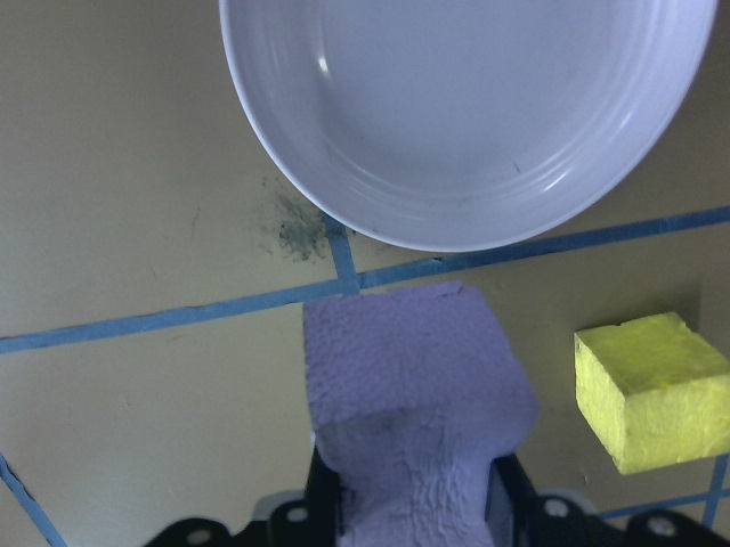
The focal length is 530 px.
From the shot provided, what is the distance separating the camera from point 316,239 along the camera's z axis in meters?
0.28

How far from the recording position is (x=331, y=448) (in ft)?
0.41

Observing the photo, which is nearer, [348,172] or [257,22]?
[257,22]

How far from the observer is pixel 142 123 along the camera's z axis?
0.24 meters

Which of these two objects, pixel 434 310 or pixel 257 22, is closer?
pixel 434 310

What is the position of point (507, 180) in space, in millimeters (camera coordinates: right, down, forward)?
(68, -45, 264)

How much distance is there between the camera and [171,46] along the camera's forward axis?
0.754ft

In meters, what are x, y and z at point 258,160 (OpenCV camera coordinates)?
(-0.055, -0.054, 0.256)

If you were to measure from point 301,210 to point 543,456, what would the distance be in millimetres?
245

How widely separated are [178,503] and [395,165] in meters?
0.28

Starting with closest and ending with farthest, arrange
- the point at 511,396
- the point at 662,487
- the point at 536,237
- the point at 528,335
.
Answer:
the point at 511,396
the point at 536,237
the point at 528,335
the point at 662,487

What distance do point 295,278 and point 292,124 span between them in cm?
8.9

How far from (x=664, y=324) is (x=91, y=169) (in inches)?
12.66

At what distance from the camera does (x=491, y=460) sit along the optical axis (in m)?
0.14

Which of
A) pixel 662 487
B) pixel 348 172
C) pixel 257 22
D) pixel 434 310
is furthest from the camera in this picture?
pixel 662 487

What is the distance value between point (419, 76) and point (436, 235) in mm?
74

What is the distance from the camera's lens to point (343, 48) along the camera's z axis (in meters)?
0.23

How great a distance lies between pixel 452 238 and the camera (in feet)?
0.84

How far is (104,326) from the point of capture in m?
0.29

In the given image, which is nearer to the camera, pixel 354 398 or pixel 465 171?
pixel 354 398

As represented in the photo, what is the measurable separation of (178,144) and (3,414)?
0.21 meters

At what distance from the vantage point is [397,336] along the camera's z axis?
14.8 cm

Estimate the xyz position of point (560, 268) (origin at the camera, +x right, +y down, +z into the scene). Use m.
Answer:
(0.107, -0.001, 0.298)
